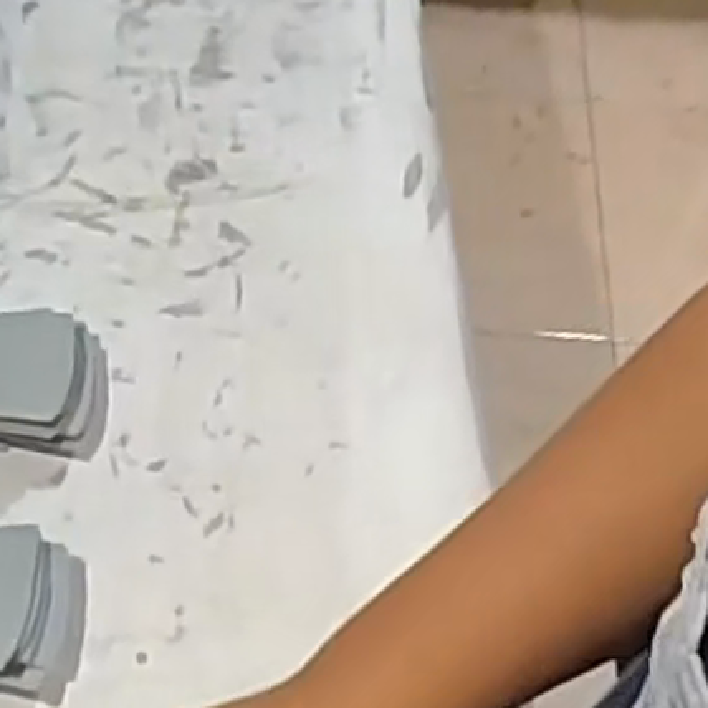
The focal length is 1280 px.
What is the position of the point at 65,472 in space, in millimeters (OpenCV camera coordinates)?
(-119, 48, 516)

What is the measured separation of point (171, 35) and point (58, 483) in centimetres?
27.8

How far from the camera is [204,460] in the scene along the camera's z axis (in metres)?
0.527

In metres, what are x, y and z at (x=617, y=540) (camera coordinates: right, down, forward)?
(0.073, 0.052, 0.364)

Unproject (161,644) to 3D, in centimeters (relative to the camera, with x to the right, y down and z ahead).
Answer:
(-7.3, 11.1, 47.8)

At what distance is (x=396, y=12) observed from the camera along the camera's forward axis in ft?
2.314

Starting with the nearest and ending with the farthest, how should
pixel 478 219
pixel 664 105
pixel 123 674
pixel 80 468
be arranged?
pixel 123 674
pixel 80 468
pixel 478 219
pixel 664 105

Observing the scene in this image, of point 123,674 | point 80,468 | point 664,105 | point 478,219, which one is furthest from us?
point 664,105

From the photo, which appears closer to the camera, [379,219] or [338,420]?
[338,420]

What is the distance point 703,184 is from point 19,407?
4.583 ft

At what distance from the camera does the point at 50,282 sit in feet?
1.888

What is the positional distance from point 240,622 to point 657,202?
4.300ft

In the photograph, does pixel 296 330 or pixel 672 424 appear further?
pixel 296 330

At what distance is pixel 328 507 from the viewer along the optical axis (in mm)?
517

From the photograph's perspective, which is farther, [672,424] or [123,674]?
[123,674]

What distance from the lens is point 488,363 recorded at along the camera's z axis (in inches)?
63.08

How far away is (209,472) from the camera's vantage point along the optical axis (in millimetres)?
524

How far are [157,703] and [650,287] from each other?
4.107 feet

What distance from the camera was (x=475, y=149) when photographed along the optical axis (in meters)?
1.690

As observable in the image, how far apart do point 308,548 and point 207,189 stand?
7.84 inches

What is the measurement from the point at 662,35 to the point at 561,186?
15.13 inches

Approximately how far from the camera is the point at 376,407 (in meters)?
0.550

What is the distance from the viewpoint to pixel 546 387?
1.621 m
